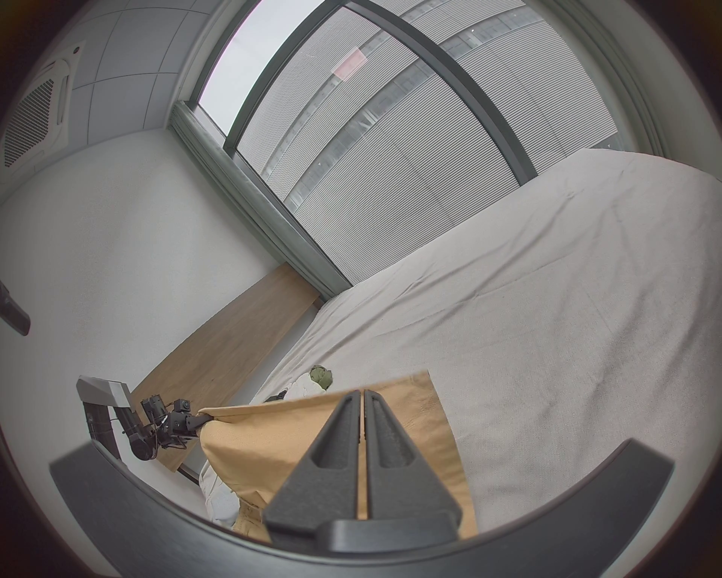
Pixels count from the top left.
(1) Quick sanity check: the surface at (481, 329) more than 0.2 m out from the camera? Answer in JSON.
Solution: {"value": true}
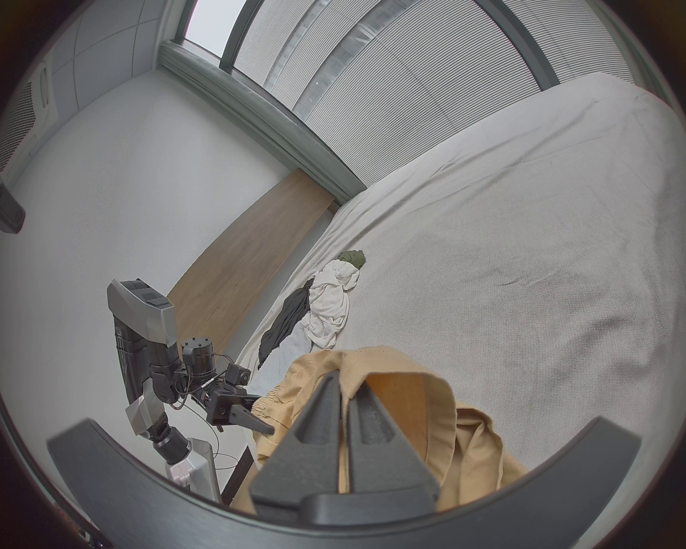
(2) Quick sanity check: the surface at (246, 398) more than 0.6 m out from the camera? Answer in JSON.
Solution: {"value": false}
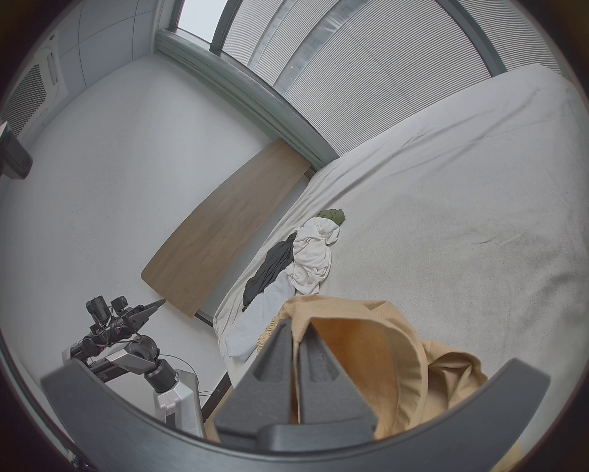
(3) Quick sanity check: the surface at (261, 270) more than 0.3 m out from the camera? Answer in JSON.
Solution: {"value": true}
